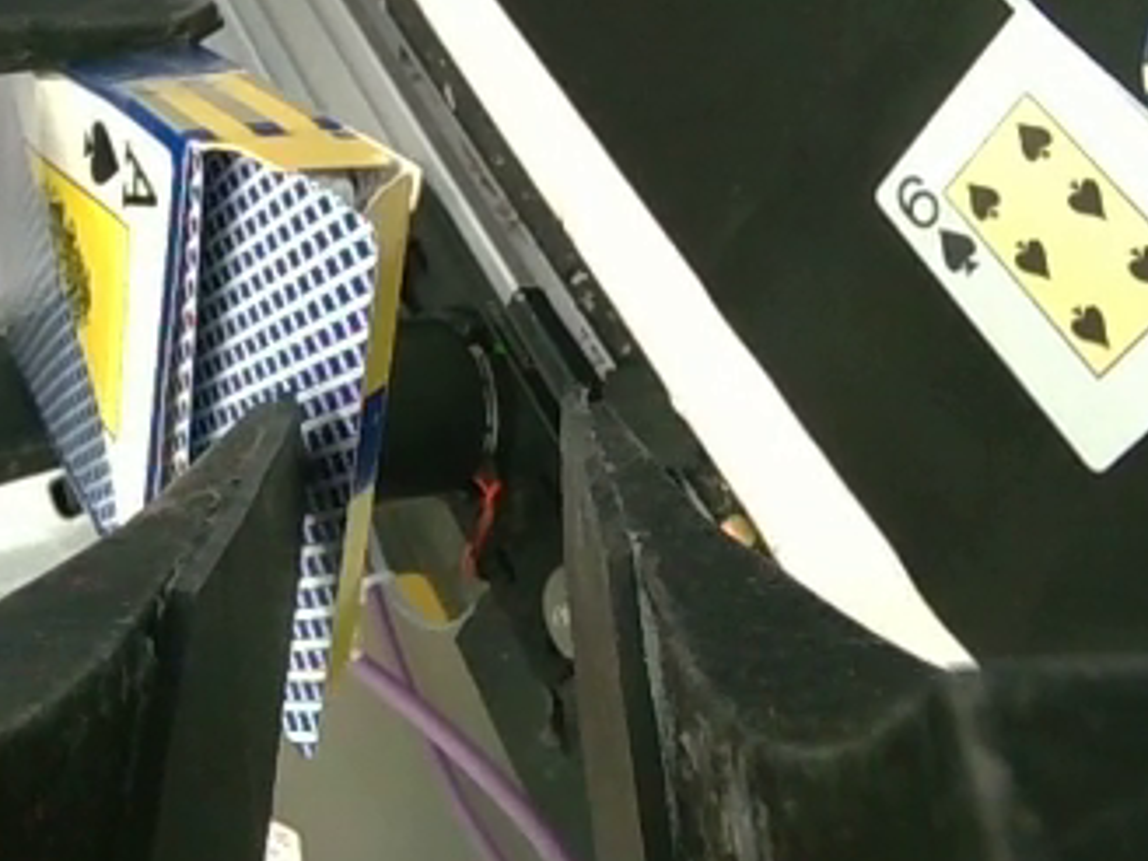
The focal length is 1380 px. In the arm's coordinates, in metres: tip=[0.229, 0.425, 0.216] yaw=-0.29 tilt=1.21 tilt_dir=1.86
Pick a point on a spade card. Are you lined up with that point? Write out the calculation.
Spade card: pixel (1086, 267)
Spot straight below the gripper: (433, 430)
Error right in the image ≈ -0.048 m (as if seen from straight overhead; perspective puts the point's pixel right of the landing spot)
Error up in the image ≈ 0.019 m
Image right, in the arm's axes = (cos(yaw), sin(yaw)) = (cos(-0.29), sin(-0.29)) = (0.958, -0.286)
Image up, in the arm's axes = (-sin(yaw), cos(yaw)) = (0.286, 0.958)
Move = error right × image right + error up × image up = -0.048 × (0.958, -0.286) + 0.019 × (0.286, 0.958) = (-0.041, 0.032) m
Target = tip + move = (0.229, 0.425) + (-0.041, 0.032) = (0.188, 0.457) m
Distance to move = √((-0.041)² + 0.032²) = 0.052 m
Lined up (within 0.02 m)? 0.052 ≥ 0.02, so no
